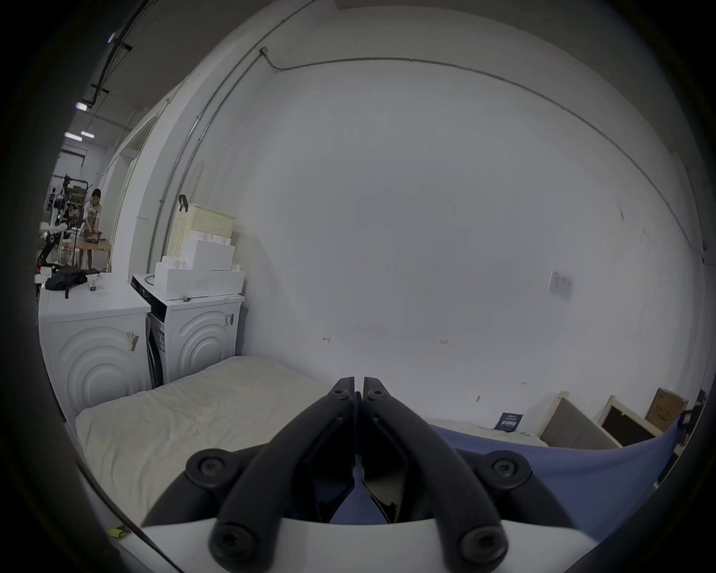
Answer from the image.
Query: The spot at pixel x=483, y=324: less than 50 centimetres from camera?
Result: No.
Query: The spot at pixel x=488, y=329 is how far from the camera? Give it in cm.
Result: About 99.9 centimetres.
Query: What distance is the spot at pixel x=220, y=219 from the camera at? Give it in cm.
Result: About 110.5 centimetres.
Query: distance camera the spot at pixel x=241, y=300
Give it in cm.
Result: 122.7 centimetres from the camera.
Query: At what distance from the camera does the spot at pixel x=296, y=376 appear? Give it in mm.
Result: The camera is 1147 millimetres from the spot at pixel x=296, y=376.
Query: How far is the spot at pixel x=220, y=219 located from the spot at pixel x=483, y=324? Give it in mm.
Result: The distance is about 1662 millimetres.
